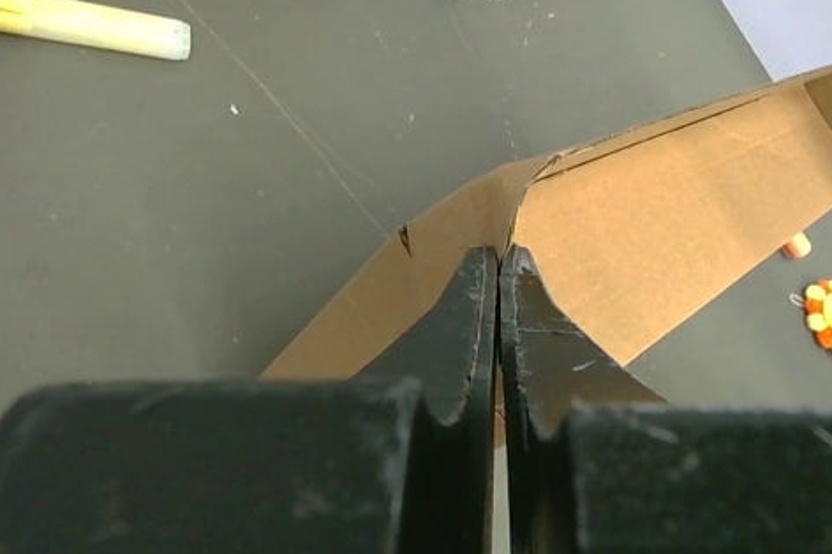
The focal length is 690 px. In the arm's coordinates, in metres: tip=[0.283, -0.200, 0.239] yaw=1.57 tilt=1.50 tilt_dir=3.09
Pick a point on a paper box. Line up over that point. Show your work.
Paper box: pixel (637, 223)
Where the gripper would land: (239, 463)
Error right in the image ≈ 0.074 m
Error up in the image ≈ 0.050 m
Image right, in the arm's axes = (cos(yaw), sin(yaw)) = (cos(1.57), sin(1.57)) = (0.001, 1.000)
Image up, in the arm's axes = (-sin(yaw), cos(yaw)) = (-1.000, 0.001)
Move = error right · image right + error up · image up = 0.074 · (0.001, 1.000) + 0.050 · (-1.000, 0.001) = (-0.050, 0.074) m
Target = tip + move = (0.283, -0.200) + (-0.050, 0.074) = (0.233, -0.126) m
Distance to move = √((-0.050)² + 0.074²) = 0.089 m
Already lined up (within 0.02 m)? 0.089 ≥ 0.02, so no
